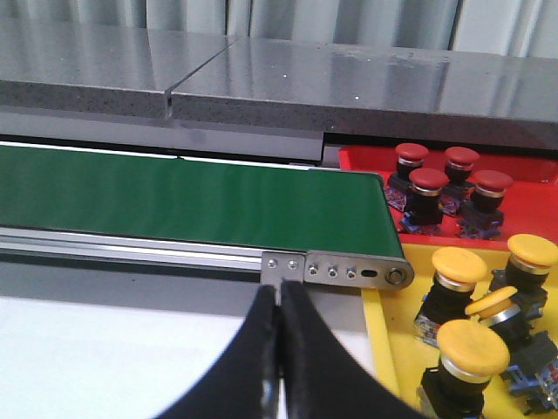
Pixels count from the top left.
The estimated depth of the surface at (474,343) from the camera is 24.0 centimeters.
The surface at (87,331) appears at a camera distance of 33.7 centimeters.
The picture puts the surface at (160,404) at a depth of 28.6 centimeters.
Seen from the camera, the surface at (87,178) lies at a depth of 41.2 centimeters.
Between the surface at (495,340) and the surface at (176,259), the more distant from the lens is the surface at (176,259).
